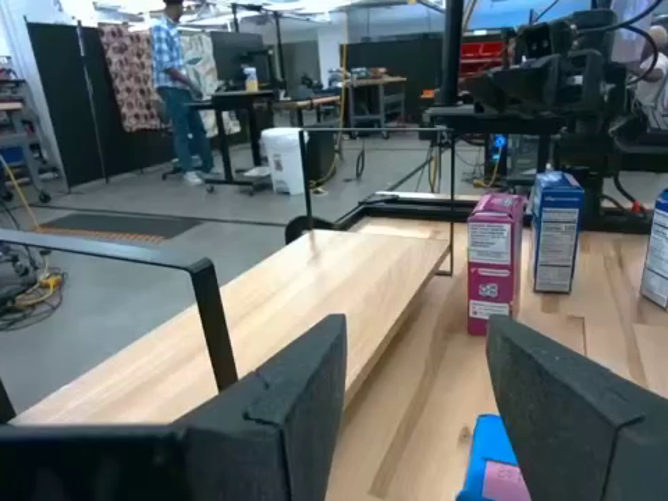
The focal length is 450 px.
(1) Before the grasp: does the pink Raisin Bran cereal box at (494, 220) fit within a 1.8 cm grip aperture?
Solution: no
